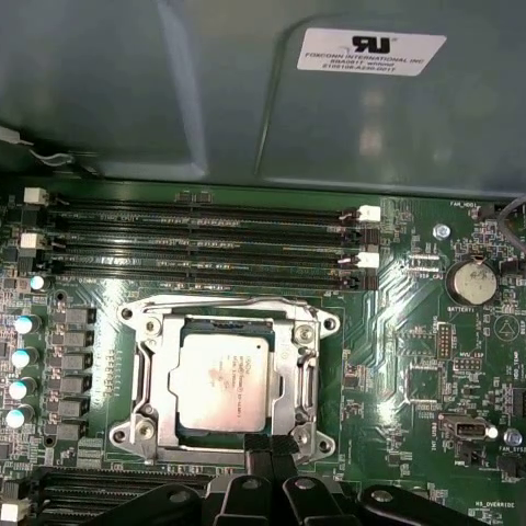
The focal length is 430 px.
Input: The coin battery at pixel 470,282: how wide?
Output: about 2.3 centimeters
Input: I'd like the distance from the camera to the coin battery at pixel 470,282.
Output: about 19.9 centimeters
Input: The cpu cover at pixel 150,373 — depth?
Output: about 19.5 centimeters
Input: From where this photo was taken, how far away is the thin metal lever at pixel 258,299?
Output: about 20.0 centimeters
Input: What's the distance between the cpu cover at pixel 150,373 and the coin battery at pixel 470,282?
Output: about 15.3 centimeters
